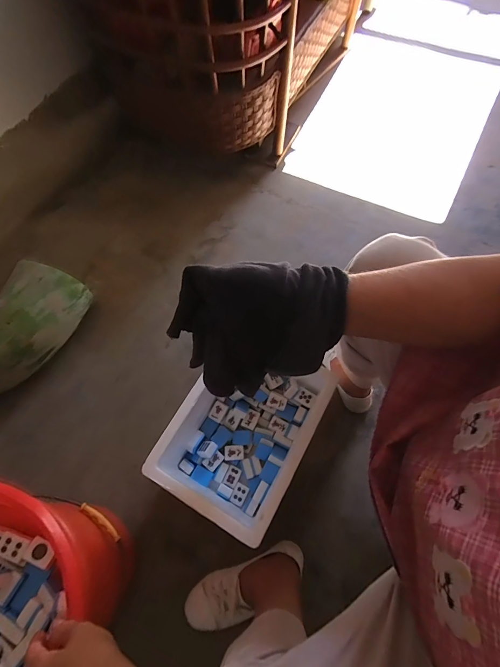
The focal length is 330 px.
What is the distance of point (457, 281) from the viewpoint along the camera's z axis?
32.4 centimetres

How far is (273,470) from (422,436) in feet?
1.226

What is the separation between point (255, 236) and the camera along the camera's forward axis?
1.021 metres

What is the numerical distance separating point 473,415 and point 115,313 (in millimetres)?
832

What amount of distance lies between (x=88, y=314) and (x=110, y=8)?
0.692 metres

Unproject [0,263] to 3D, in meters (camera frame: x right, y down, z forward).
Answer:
(-0.709, -0.200, 0.925)

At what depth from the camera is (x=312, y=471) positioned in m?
0.742

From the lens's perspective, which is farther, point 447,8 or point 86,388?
point 447,8

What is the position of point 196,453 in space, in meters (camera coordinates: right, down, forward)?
(-0.114, 0.255, 0.690)

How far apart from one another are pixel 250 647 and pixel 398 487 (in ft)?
0.828

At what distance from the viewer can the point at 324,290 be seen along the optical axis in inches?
12.71

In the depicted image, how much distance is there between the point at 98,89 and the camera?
89.8 cm

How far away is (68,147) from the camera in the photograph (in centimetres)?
94.5

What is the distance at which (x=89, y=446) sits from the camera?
0.745 metres

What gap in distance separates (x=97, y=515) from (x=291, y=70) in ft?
3.910

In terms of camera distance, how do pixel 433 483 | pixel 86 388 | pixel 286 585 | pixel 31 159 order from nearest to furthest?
pixel 433 483, pixel 286 585, pixel 86 388, pixel 31 159

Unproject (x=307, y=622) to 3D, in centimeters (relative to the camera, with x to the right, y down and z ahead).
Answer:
(11.3, 56.6, 63.8)

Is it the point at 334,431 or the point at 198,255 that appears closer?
the point at 334,431

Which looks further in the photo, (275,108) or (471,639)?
(275,108)

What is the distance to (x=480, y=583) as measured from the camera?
20.9 cm

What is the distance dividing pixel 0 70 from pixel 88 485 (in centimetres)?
101.0

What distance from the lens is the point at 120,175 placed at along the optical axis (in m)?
1.033

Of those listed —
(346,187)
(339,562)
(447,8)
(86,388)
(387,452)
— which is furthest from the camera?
(346,187)
